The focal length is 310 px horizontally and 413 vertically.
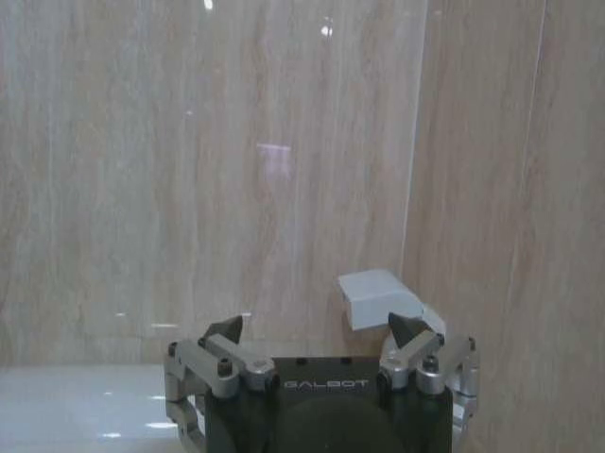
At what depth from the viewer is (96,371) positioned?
1.232 ft

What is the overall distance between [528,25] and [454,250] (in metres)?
0.196

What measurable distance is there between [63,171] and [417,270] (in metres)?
0.509

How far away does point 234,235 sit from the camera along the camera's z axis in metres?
0.442

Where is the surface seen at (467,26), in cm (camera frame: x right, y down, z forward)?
(20.7, -19.7, 38.5)

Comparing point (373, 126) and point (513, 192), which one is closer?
point (513, 192)

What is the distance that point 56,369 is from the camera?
0.377m

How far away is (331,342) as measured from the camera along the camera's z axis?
18.48 inches

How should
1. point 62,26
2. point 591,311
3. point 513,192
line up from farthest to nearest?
1. point 62,26
2. point 513,192
3. point 591,311

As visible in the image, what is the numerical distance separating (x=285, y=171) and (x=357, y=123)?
0.122 meters

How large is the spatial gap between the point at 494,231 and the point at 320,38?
0.303 metres

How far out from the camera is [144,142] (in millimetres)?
415

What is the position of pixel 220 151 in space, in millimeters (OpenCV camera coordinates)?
(-118, -86, 431)

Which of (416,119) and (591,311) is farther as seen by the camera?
(416,119)

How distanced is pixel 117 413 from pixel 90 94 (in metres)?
0.305

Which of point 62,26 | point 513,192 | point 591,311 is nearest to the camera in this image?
point 591,311

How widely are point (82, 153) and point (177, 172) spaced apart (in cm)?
12.2

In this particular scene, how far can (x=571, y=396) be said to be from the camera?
0.788 feet

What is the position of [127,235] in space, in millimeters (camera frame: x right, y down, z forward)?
(-246, 3, 421)

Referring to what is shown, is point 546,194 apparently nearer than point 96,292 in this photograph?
Yes

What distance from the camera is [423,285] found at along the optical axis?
453 millimetres

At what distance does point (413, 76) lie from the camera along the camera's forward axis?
1.555 ft

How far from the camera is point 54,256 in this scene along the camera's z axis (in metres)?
0.410
